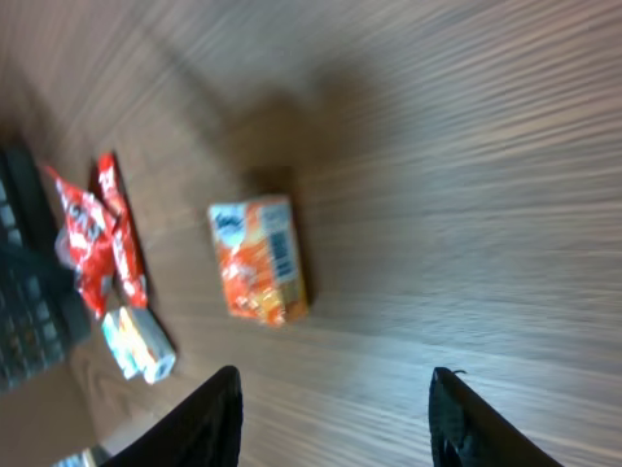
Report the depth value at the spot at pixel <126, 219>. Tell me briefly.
Depth: 419 millimeters.

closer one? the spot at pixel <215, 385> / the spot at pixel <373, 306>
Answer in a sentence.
That would be the spot at pixel <215, 385>.

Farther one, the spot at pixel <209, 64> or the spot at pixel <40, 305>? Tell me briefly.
The spot at pixel <40, 305>, by depth.

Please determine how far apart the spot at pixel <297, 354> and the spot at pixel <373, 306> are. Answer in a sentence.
They're about 88 millimeters apart.

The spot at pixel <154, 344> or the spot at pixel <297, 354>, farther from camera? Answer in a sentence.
I'd go with the spot at pixel <154, 344>.

